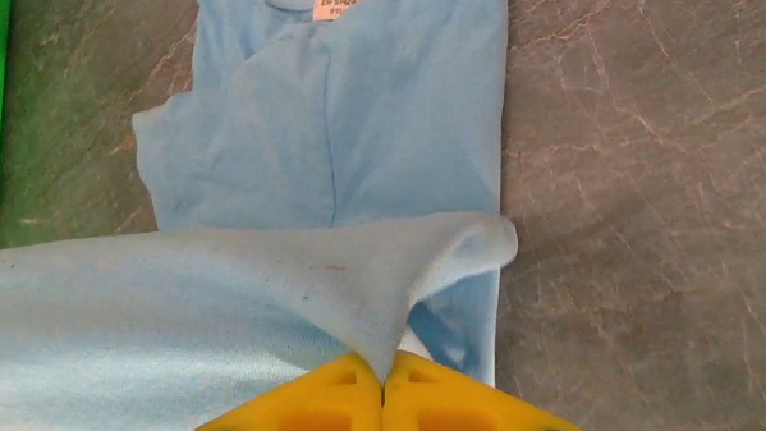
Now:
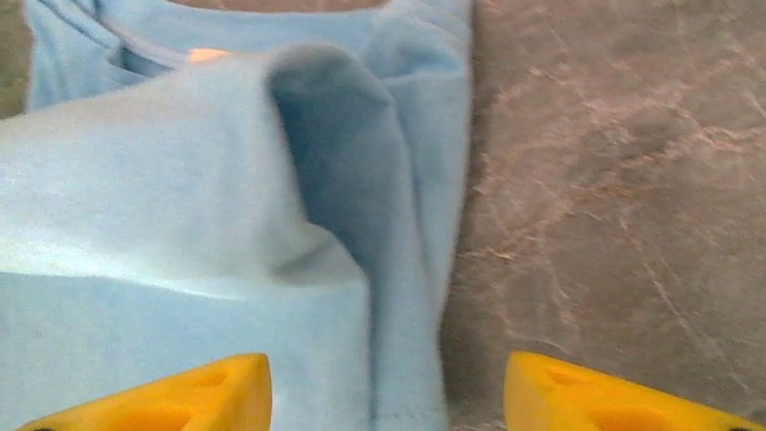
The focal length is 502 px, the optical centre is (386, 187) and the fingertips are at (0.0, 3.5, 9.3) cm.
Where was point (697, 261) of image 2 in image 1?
[684, 26]
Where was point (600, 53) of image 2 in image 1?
out of view
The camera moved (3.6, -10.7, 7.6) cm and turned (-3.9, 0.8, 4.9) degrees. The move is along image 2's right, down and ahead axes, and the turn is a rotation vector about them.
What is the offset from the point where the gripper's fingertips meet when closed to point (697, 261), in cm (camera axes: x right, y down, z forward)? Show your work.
In image 1: (684, 26)
Lens distortion: small
Without the rotation = (684, 26) rotated by (3.9, -0.8, -4.9) degrees = (666, -36)
Shift in y = -36 - 261 = -297 px
Pixels from centre = -36 - 187 = -223 px
Depth = (focal length · move down - pixels from centre · move ahead) / shift = (502 · (-10.7) - (-223) · 7.6) / (-297) = (-5371.4 - (-1694.8)) / (-297) = -3676.6 / (-297) = 12.4 cm
Right of the camera = (x - centre x) · depth / focal length = (697 - 386) · 12.4 / 502 = 7.7 cm
Down from the camera = (y - centre y) · depth / focal length = (261 - 187) · 12.4 / 502 = 1.8 cm
From the fingertips = (right, down, depth) - fingertips = (7.7, 1.8, 12.4) - (0.0, 3.5, 9.3) = (7.7, -1.7, 3.1) cm
Is that point where the fingertips would close? no
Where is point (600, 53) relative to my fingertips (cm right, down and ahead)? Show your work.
In image 1: out of view, so can't triangulate
Depth ≈ 12.8 cm
Right of the camera = (x - centre x) · depth / focal length = (600 - 386) · 12.8 / 502 = 5.5 cm
Down from the camera = (y - centre y) · depth / focal length = (53 - 187) · 12.8 / 502 = -3.4 cm
From the fingertips = (right, down, depth) - fingertips = (5.5, -3.4, 12.8) - (0.0, 3.5, 9.3) = (5.5, -6.9, 3.5) cm
Is that point where the fingertips would close? no
